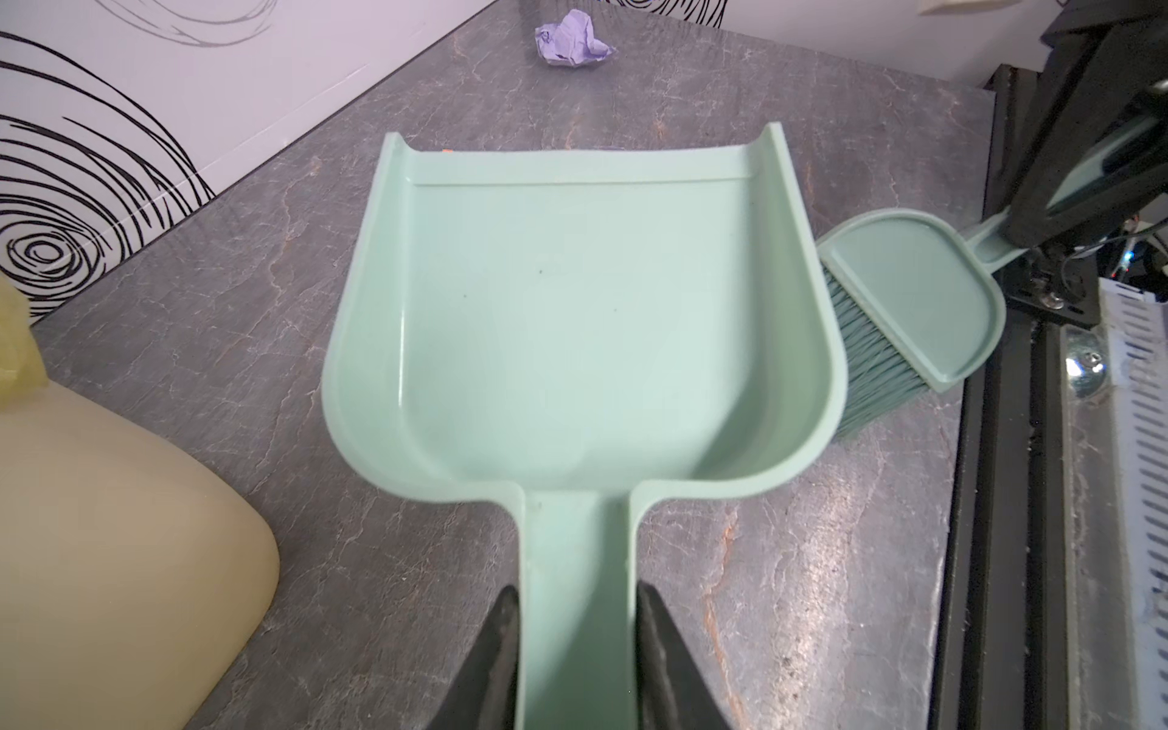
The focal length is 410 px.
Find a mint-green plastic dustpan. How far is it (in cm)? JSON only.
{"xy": [586, 348], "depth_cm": 13.6}
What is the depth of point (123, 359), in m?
0.34
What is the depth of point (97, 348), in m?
0.35
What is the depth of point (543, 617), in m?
0.08
